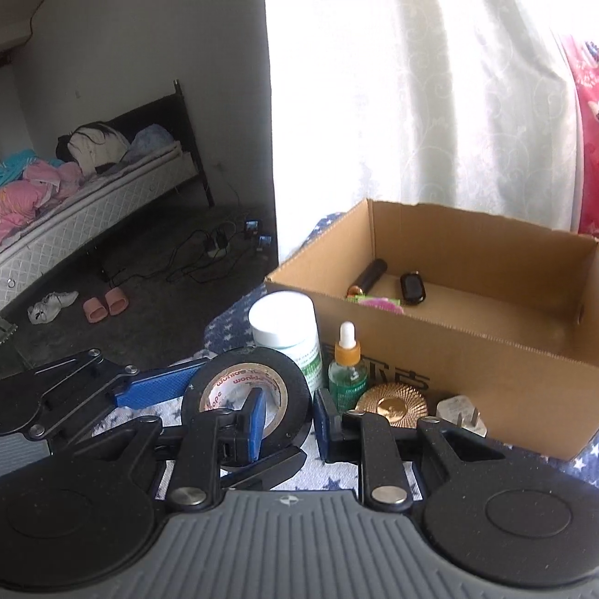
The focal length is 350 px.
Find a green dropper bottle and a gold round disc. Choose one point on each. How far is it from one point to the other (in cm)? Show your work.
Green dropper bottle: at (348, 368), depth ≈ 27.3 cm
Gold round disc: at (393, 406), depth ≈ 25.2 cm
Offset across the image ≈ 4.3 cm
Depth offset = 27.3 - 25.2 = 2.1 cm
Total distance = √(offset across the image² + depth offset²) = √(4.3² + 2.1²) = 4.8 cm
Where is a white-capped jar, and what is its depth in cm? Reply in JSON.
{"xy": [287, 332], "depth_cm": 25.4}
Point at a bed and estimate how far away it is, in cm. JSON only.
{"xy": [61, 202], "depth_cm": 159.2}
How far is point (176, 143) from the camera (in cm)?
199.7
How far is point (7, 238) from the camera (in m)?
1.359
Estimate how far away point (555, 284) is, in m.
0.323
